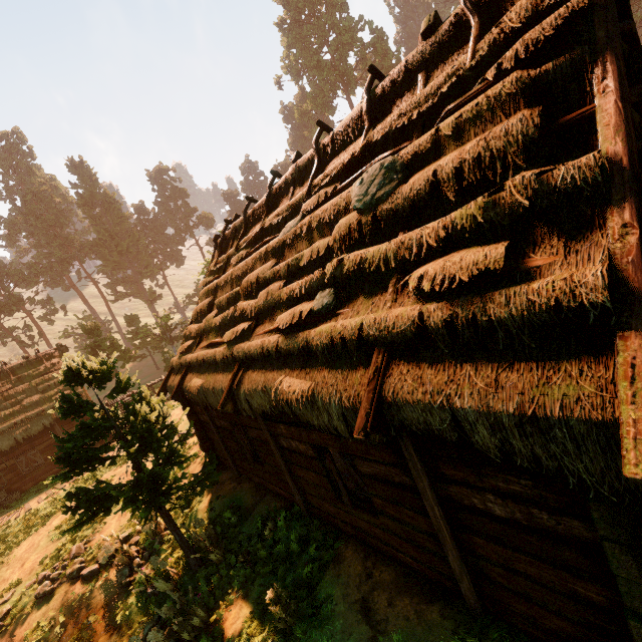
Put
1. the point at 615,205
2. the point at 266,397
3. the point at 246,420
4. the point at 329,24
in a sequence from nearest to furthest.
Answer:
the point at 615,205, the point at 266,397, the point at 246,420, the point at 329,24

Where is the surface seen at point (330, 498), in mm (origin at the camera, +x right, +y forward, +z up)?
(186, 6281, -3465)

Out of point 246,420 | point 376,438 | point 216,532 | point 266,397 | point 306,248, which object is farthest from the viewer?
point 216,532

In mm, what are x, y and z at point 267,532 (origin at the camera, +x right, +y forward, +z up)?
(-1273, 7617, -5011)

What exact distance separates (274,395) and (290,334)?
41.6 inches

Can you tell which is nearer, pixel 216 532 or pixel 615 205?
pixel 615 205

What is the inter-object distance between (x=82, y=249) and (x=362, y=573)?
2538 inches

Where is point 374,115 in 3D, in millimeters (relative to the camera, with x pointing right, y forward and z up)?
(1031, 6164, 3939)

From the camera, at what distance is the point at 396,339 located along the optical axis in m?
3.49

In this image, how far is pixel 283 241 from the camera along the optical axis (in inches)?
288

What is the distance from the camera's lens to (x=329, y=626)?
4.92m

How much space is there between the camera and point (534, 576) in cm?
341

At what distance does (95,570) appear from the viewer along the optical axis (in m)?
10.3

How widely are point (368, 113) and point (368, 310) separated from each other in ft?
13.4

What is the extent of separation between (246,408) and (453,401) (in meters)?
4.57

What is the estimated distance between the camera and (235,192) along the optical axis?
69250mm

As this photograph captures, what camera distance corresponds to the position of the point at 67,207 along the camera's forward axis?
60.0 meters

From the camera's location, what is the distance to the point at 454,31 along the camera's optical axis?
4.93 meters

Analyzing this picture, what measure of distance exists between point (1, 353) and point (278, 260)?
8886cm

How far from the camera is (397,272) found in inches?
158

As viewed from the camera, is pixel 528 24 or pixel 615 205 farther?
pixel 528 24

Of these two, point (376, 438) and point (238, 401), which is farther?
point (238, 401)

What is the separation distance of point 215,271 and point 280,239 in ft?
17.9
